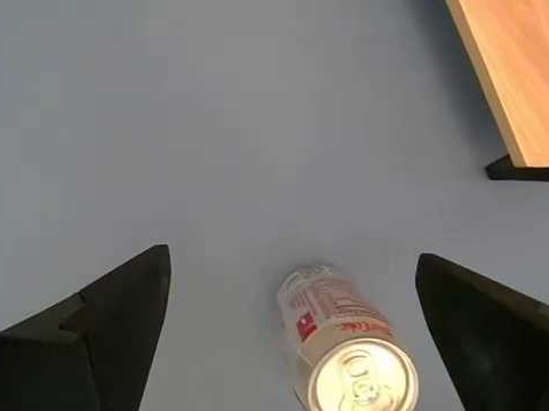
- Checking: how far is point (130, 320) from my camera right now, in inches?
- Roughly 3in.
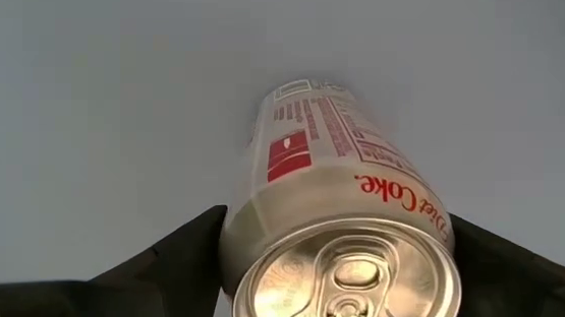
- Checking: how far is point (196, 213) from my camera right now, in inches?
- Roughly 7in.
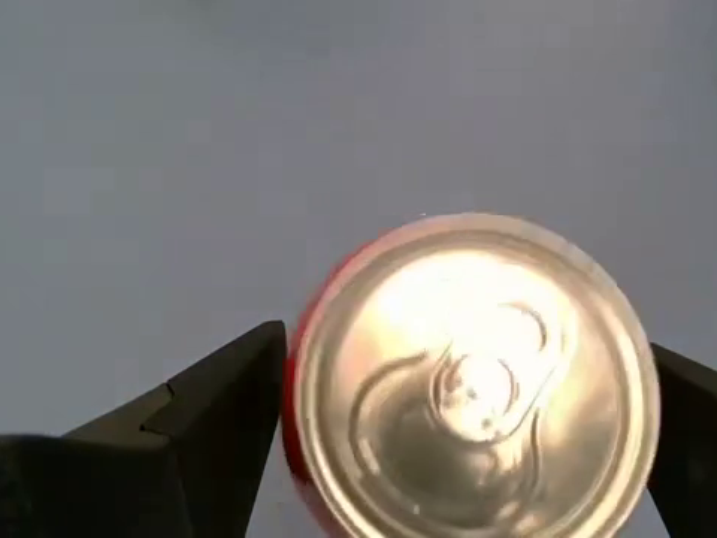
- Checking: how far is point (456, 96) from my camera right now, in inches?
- Roughly 9in.
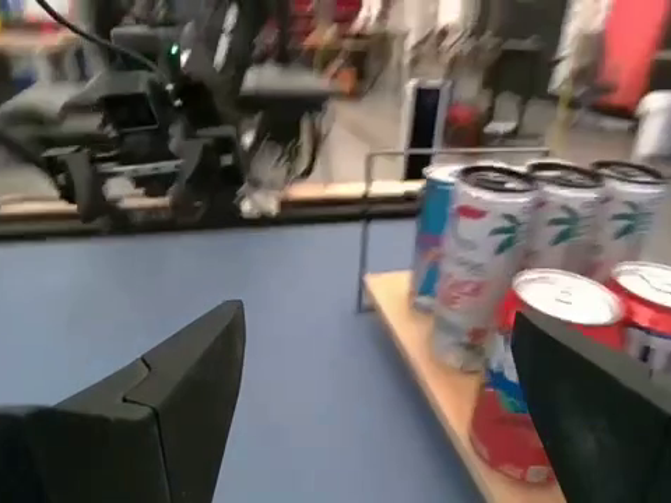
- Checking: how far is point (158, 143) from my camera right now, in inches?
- Roughly 17in.
